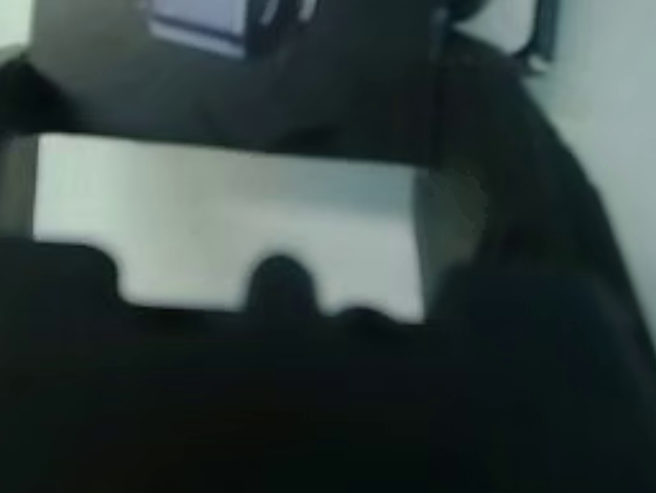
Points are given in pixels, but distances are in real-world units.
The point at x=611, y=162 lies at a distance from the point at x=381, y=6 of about 6.5 cm.
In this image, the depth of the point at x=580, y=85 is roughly 14.2 cm.
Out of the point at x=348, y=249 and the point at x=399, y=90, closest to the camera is the point at x=399, y=90.
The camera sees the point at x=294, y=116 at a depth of 10.1 cm.
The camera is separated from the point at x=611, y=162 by 14.5 cm.
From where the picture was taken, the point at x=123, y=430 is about 4.8 cm away.
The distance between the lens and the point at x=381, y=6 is 9.9 cm.
